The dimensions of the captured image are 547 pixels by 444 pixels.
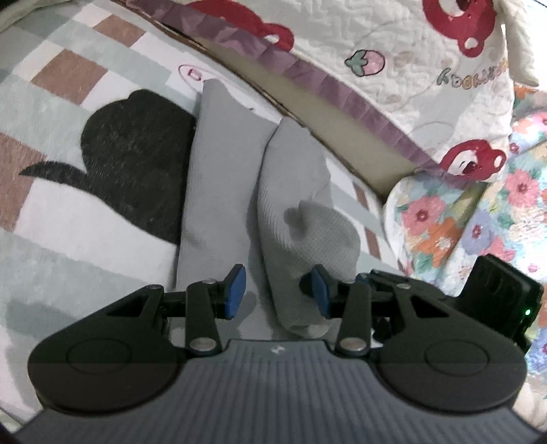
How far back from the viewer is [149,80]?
25.4 cm

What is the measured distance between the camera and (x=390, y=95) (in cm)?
45.9

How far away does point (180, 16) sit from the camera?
30.9 centimetres

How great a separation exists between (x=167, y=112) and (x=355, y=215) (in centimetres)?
42.7

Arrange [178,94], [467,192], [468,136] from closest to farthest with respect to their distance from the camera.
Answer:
[178,94] < [468,136] < [467,192]

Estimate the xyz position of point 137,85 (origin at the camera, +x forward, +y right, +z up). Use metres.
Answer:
(0.236, -0.160, 0.147)

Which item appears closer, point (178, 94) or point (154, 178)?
point (154, 178)

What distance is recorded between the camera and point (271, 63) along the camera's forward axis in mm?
402

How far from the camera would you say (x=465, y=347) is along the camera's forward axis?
4.9cm

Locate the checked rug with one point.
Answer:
(68, 85)

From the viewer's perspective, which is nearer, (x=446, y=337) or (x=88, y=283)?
(x=446, y=337)

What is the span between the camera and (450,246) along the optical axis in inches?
27.90

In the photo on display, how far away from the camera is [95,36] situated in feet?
0.662

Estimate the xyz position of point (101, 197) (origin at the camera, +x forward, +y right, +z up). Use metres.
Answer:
(0.170, -0.140, 0.012)

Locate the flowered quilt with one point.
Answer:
(462, 222)

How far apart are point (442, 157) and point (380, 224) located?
26.1cm

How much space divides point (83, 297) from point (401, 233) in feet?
2.534

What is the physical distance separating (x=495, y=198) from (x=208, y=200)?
928 mm

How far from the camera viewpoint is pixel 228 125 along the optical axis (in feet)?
0.910
